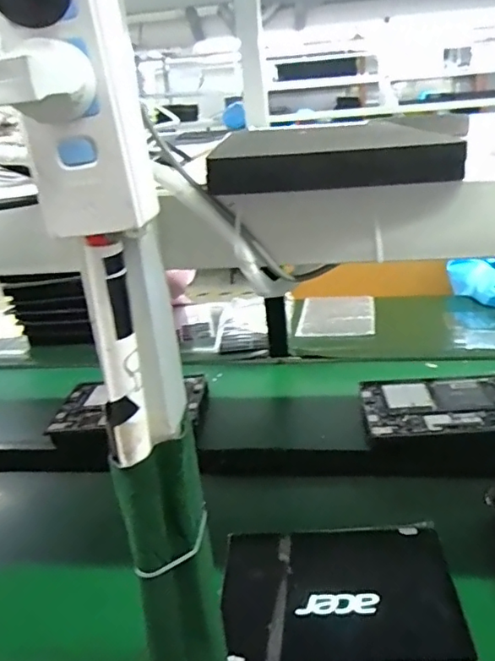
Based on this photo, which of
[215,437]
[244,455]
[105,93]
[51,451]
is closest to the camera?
[105,93]

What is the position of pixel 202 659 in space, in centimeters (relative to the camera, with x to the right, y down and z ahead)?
(-3.5, 26.3, 44.7)

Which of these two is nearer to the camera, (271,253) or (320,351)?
(271,253)

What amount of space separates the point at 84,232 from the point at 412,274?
1.838 m

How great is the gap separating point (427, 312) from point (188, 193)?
1015 mm

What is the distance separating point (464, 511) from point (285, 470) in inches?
10.27

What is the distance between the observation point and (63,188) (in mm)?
265

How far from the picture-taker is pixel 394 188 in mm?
302

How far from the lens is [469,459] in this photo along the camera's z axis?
800 millimetres

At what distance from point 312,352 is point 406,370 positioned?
0.681ft

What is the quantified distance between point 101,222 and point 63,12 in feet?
0.321

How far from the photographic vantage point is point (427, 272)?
6.405 feet

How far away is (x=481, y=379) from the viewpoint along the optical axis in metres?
0.919

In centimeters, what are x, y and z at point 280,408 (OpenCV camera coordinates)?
(6.6, 14.9, 102.3)

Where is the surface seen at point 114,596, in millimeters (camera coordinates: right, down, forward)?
(-146, 292, 616)

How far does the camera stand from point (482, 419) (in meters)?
0.812

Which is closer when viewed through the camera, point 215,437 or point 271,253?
point 271,253

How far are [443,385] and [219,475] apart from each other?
1.370 ft

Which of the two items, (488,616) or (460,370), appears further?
(460,370)

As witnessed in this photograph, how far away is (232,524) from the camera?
2.613ft

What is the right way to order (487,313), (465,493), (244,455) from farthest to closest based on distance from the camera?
(487,313)
(244,455)
(465,493)

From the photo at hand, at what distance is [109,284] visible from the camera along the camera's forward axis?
299mm

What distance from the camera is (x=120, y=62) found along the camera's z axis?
25.8 cm
